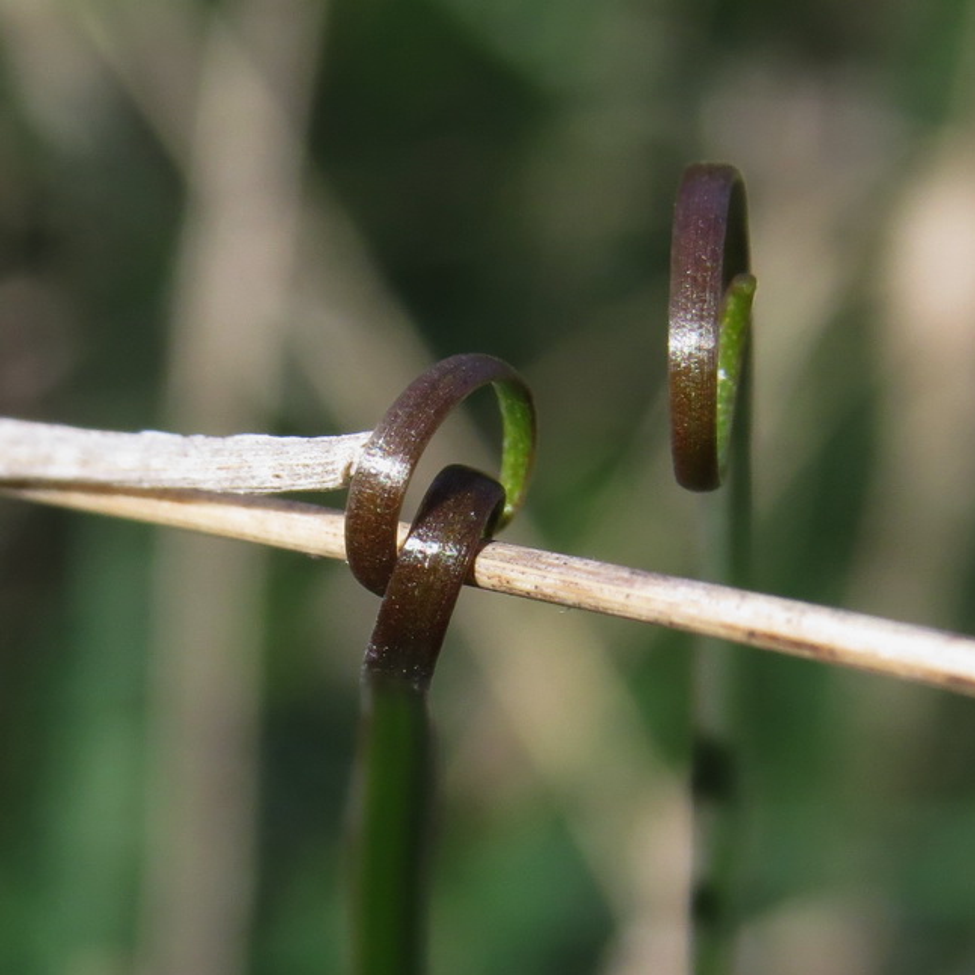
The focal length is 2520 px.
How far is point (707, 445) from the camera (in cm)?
7.7
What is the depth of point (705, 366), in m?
0.077
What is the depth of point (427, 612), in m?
0.076
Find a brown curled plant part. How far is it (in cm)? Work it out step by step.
Position in the image: (705, 320)
Endpoints: (699, 489), (714, 163)
Apparent size = √((714 - 699)² + (489 - 163)²) = 326 px
Physical size ≈ 1.0 cm
Depth = focal length × physical size / apparent size = 2520 × 1.0 / 326 = 7.7 cm
